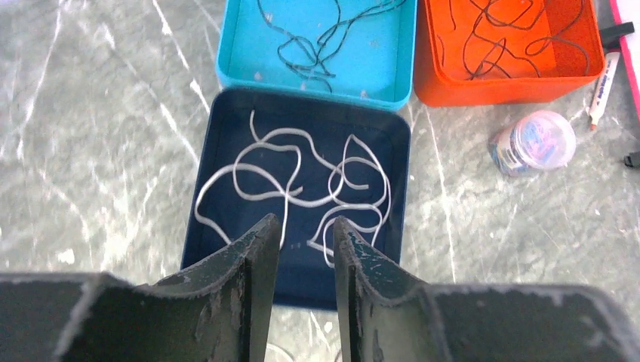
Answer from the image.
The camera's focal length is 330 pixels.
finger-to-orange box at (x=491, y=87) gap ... 0.277 m
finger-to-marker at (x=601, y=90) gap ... 0.435 m
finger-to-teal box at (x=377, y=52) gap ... 0.285 m
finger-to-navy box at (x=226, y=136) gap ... 0.218 m
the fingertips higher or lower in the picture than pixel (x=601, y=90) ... lower
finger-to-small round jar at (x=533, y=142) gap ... 0.278 m
